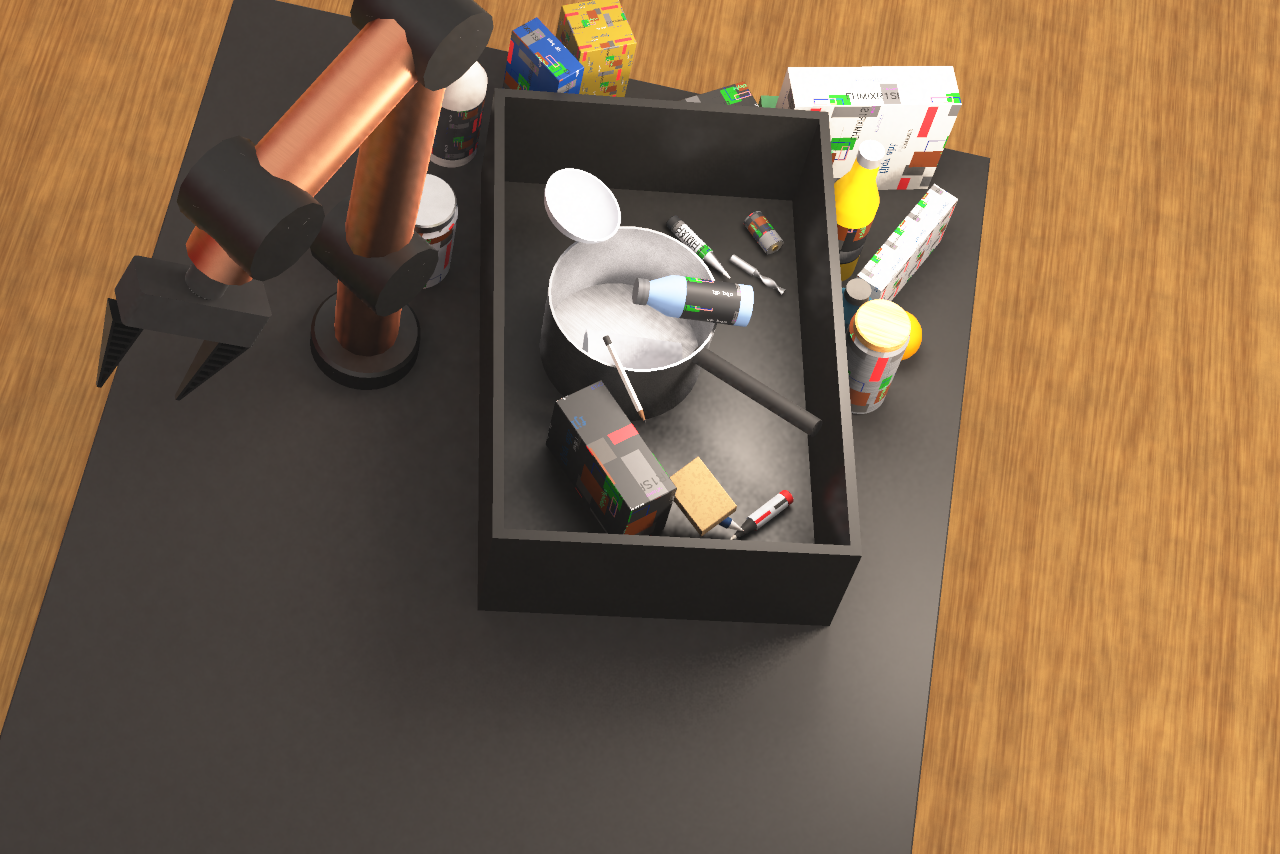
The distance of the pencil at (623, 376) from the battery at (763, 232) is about 1.2 feet.
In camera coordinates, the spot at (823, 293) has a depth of 10.2 feet.
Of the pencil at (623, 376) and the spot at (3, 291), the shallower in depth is the pencil at (623, 376).
